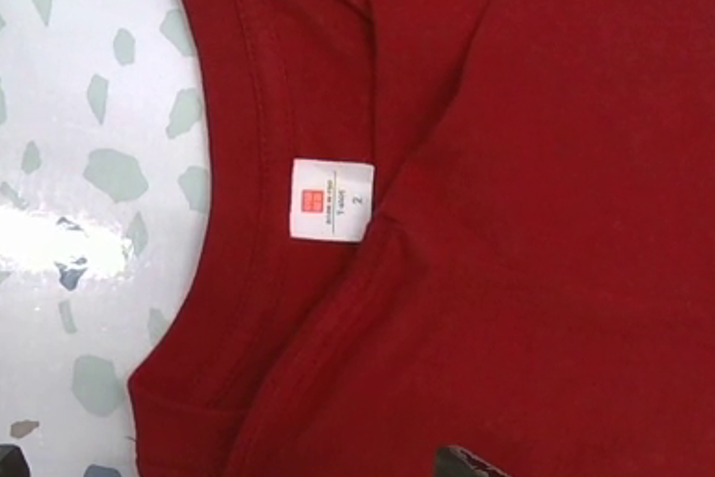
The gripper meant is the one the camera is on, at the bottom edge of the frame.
What's the lateral misalignment of the white neck label at (329, 197) relative to the jaws?
Options: 0.03 meters right | 0.03 meters left
Answer:
0.03 meters right
what is distance of the white neck label at (329, 197) to the camera
Options: 0.46 meters | 0.66 meters | 0.23 meters | 0.33 meters
Answer:
0.23 meters
